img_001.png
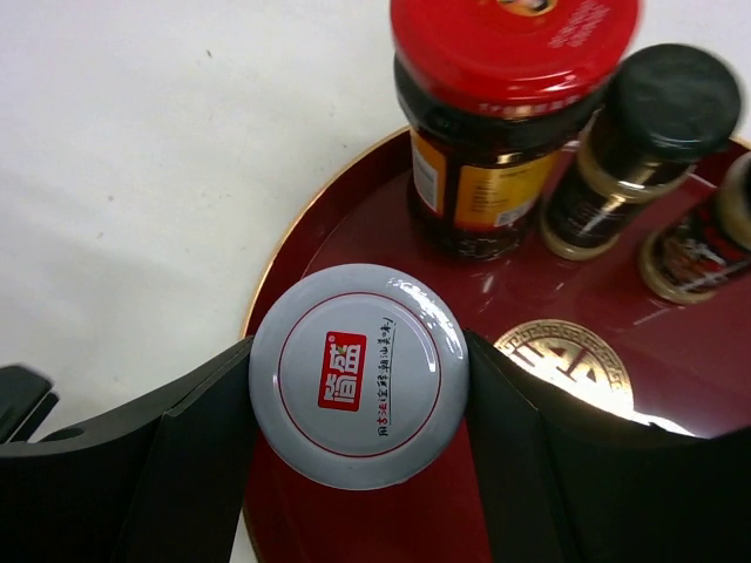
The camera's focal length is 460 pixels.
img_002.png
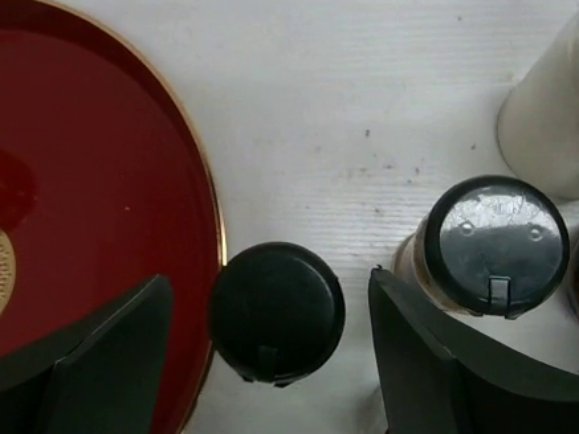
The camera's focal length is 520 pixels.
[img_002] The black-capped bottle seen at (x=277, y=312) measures 3.9 centimetres across.
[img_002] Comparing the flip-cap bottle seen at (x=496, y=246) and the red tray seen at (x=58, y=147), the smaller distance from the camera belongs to the flip-cap bottle.
